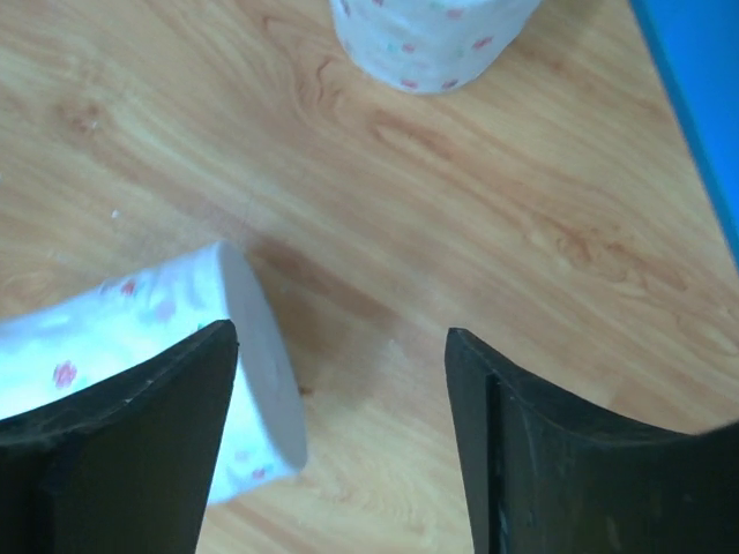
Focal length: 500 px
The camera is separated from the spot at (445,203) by 11.2 inches.
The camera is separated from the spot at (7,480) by 2.0 inches.
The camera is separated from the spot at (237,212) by 11.0 inches.
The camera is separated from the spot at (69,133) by 10.7 inches.
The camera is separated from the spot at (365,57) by 10.2 inches.
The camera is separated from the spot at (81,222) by 10.8 inches.
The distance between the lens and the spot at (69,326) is 7.7 inches.
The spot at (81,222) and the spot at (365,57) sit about 7.2 inches from each other.
